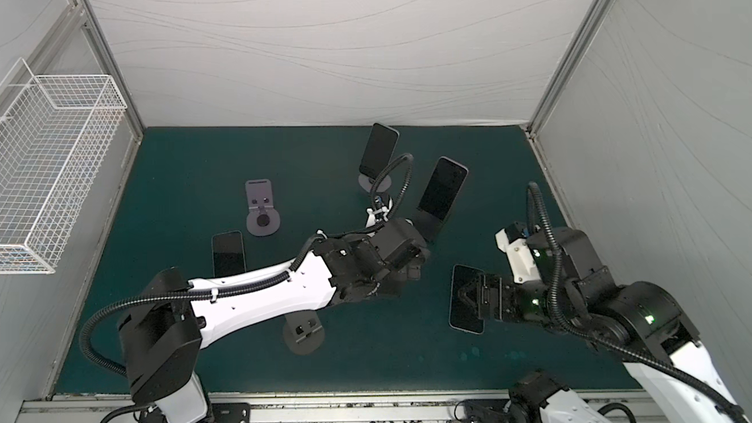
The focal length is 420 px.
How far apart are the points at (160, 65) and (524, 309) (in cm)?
99.0
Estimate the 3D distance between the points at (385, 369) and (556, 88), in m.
0.866
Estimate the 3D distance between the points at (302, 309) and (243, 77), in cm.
75.8
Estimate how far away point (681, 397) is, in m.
0.410
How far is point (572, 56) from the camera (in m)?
1.066
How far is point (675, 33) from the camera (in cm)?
79.7
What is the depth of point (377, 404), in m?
0.787
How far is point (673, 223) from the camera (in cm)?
79.2
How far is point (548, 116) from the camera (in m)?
1.216
